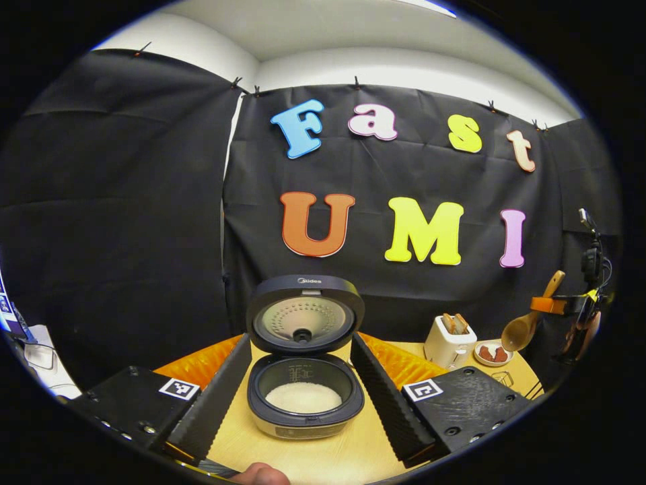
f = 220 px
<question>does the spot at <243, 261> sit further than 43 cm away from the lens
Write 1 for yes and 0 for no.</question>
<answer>1</answer>
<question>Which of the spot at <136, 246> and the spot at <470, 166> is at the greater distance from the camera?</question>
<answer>spot at <470, 166></answer>
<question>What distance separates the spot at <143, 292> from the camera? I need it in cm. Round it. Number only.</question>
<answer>53</answer>
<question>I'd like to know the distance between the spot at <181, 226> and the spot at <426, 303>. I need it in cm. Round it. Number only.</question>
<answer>98</answer>
